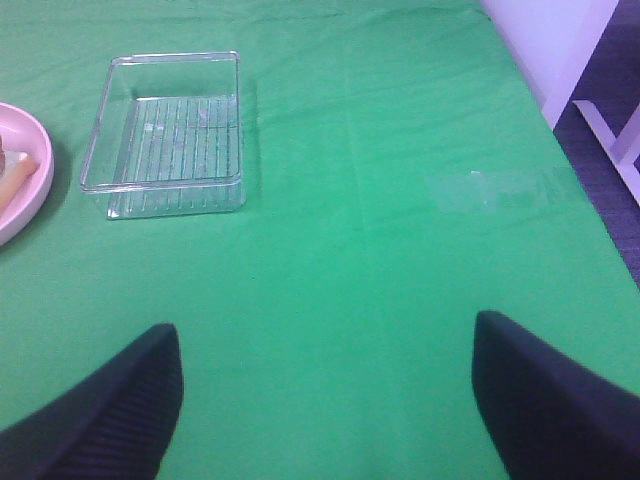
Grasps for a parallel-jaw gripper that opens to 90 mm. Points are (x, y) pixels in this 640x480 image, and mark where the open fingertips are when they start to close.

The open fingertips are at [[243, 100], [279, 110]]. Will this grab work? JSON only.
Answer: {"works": false, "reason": "finger_hits_object"}

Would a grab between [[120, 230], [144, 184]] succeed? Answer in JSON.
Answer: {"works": true}

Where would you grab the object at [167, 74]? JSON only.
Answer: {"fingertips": [[83, 135], [133, 136]]}

